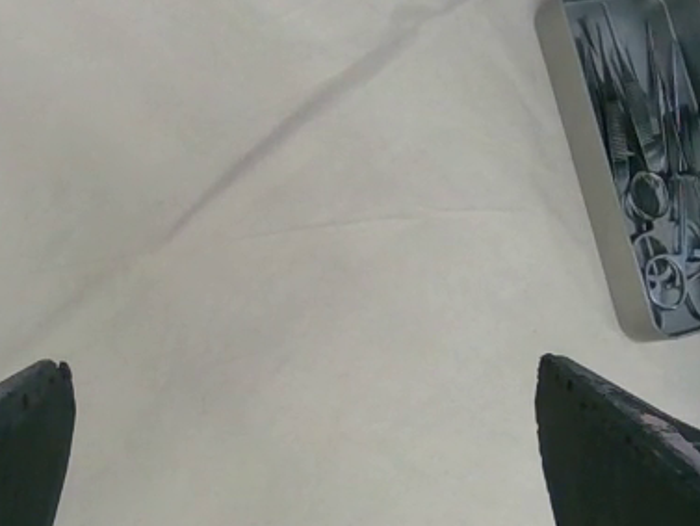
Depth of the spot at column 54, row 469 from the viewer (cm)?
13.4

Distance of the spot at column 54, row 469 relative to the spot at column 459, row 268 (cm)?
30.8

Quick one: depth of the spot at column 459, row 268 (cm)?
42.1

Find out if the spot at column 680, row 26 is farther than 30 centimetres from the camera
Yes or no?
Yes.

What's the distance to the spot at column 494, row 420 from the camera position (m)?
0.412

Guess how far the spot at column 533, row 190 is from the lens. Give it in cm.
44.2

